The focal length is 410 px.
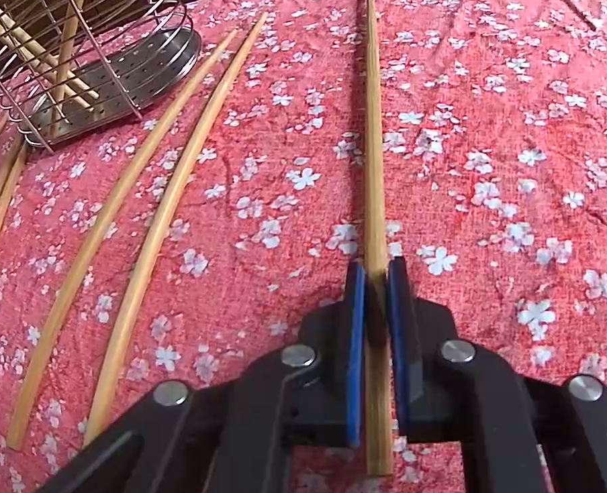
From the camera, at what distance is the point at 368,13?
217 millimetres

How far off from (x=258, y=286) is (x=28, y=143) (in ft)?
0.699

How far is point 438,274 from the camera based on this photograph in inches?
5.04

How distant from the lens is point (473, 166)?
146 mm

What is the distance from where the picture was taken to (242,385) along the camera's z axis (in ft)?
0.254

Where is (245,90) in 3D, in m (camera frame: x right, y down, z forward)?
(-0.033, -0.081, 0.207)

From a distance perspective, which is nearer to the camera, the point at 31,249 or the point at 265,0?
the point at 31,249

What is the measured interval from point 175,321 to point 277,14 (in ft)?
0.693

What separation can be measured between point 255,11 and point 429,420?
0.278m

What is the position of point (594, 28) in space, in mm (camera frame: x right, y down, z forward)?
(167, -123, 170)

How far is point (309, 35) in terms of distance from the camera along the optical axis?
22.3cm

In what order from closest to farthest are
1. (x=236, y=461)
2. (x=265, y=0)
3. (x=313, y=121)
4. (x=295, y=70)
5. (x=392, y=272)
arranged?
(x=236, y=461) < (x=392, y=272) < (x=313, y=121) < (x=295, y=70) < (x=265, y=0)

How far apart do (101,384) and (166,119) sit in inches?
5.36

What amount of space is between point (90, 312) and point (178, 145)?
0.092 metres

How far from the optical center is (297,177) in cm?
16.6

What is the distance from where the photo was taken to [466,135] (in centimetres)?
15.5

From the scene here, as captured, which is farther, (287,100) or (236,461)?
(287,100)

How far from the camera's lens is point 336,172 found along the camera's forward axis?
162 mm

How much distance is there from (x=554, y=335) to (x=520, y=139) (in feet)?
0.273

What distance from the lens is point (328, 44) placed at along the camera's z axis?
0.212 meters

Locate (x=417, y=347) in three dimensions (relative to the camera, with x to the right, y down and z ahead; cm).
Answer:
(2.4, 2.2, 8.4)

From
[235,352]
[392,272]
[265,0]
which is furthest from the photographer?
[265,0]

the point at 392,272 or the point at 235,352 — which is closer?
the point at 392,272
